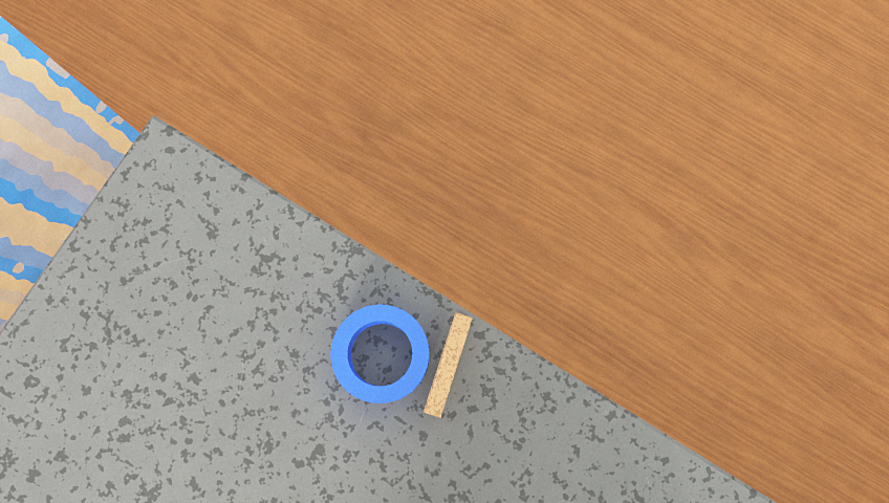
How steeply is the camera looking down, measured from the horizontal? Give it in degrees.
81°.
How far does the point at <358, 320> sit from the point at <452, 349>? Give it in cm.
5 centimetres.
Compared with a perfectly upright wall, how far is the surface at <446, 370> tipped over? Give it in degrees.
90°.
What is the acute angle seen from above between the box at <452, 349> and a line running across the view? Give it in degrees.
72°.
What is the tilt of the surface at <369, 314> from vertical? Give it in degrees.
90°.
